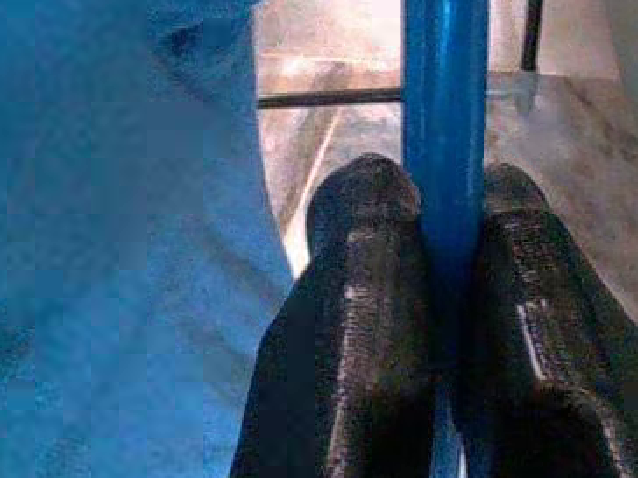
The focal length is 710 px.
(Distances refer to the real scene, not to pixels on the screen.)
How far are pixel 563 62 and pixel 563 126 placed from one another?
0.082 m

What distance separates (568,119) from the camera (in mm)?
802

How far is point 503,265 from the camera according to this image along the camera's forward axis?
0.072 meters

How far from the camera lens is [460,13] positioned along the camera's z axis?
0.072 meters

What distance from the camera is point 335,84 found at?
2.810 feet

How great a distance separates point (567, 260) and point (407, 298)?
1.8 cm

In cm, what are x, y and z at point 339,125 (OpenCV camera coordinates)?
(2.5, -13.6, 84.4)

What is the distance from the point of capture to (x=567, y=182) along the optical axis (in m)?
0.785

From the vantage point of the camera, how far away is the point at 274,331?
71mm

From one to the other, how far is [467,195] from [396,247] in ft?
0.034

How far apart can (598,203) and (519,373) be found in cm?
77.3

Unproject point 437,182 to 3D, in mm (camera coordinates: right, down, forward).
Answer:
(13, -6, 77)

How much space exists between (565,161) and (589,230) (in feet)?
0.272

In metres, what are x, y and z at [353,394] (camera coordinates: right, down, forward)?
(0.003, 0.013, 0.059)

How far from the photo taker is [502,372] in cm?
6.4

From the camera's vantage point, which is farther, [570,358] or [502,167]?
[502,167]

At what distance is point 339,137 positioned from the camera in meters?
0.840

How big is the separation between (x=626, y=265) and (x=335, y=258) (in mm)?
757

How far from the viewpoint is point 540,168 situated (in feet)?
2.612
